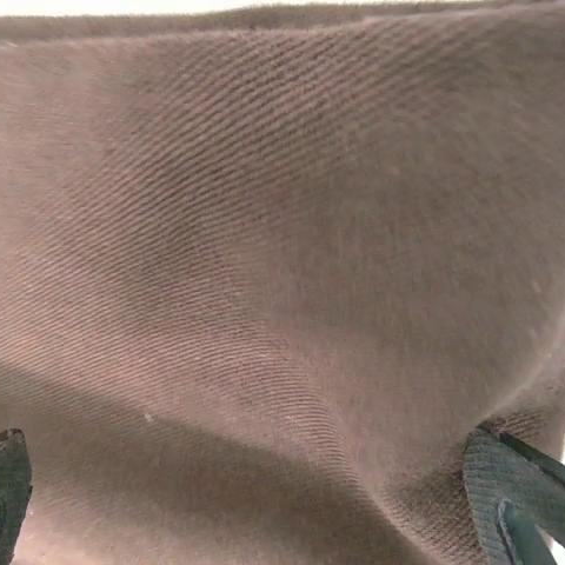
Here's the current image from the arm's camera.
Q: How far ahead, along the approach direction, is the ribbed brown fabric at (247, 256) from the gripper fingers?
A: Approximately 0.024 meters.
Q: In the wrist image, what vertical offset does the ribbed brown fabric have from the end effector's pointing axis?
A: Shift 0.034 meters up to line up.
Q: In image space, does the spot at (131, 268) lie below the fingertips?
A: No.
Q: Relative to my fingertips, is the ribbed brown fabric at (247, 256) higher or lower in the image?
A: The ribbed brown fabric at (247, 256) is higher in the image.
